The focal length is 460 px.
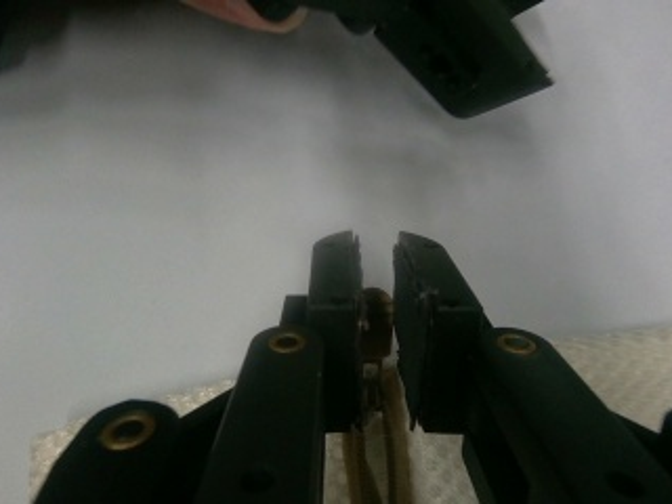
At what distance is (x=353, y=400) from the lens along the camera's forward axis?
0.073m

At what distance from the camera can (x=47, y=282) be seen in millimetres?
131

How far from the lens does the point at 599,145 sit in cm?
14.9

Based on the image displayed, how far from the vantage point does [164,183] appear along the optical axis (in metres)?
0.142

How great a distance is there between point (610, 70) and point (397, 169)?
86 millimetres

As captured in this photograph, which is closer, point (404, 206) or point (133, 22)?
point (404, 206)

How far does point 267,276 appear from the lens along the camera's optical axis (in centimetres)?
13.2

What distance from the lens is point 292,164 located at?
145 millimetres

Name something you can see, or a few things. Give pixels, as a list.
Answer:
- mesh (660, 355)

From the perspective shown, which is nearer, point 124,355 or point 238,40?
point 124,355

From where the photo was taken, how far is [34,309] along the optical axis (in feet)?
0.421

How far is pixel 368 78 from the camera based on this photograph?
15.7 cm

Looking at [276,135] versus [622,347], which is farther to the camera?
[276,135]

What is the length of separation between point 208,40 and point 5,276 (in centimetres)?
10.2

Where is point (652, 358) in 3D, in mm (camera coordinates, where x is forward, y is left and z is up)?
(123, -85, -29)

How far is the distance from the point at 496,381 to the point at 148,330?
0.100 m

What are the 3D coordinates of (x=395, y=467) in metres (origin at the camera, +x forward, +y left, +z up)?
(0.112, -0.015, -0.053)

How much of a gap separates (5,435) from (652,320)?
7.02 inches
